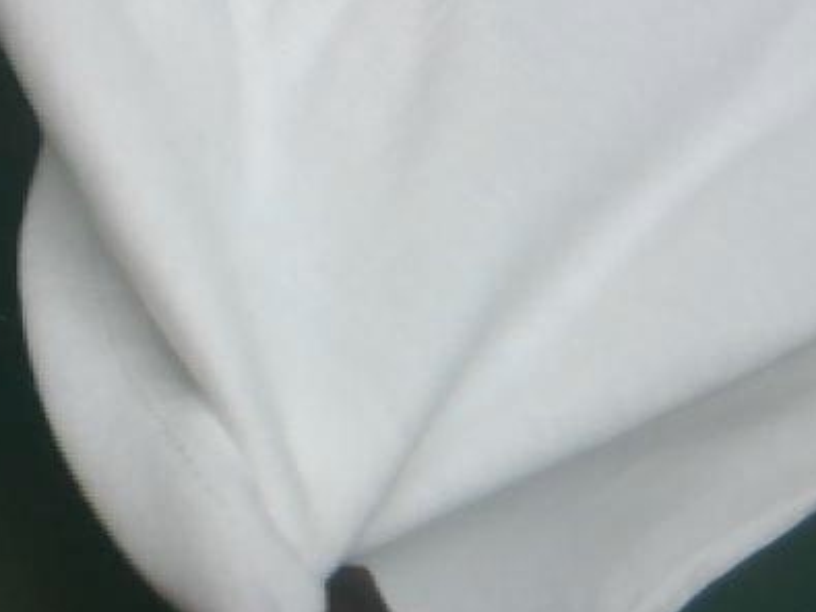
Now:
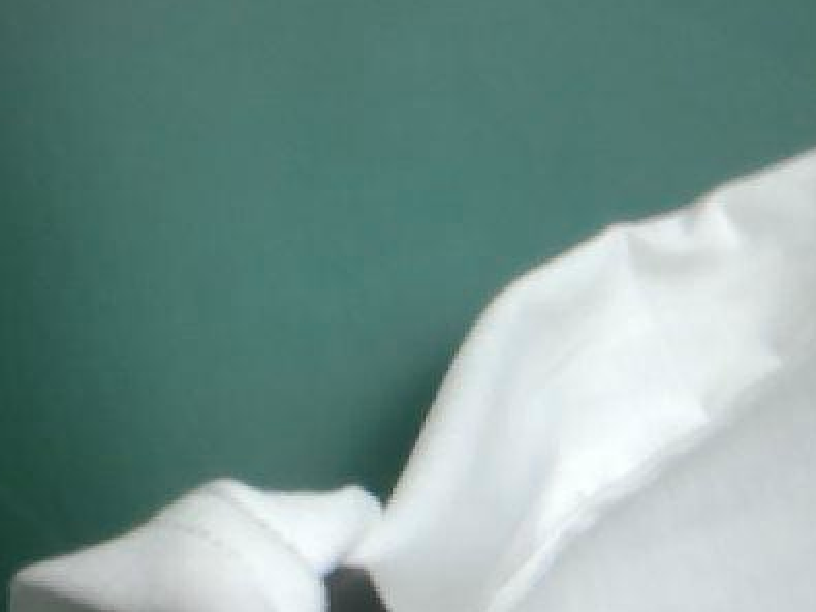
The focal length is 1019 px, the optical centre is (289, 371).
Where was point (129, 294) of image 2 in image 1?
out of view
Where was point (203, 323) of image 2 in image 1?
out of view
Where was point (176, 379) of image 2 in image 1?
out of view
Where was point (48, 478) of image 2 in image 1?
out of view
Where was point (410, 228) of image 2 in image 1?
out of view
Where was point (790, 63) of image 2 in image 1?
out of view
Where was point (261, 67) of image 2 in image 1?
out of view
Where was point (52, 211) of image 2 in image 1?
out of view
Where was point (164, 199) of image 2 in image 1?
out of view
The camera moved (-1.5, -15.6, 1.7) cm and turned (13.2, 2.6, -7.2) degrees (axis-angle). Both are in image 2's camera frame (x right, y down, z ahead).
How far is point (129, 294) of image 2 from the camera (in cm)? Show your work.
Match in image 1: out of view, so can't triangulate
Depth by eye ≈ 29.4 cm
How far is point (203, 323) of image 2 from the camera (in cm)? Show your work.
Match in image 1: out of view, so can't triangulate
Depth by eye ≈ 29.3 cm
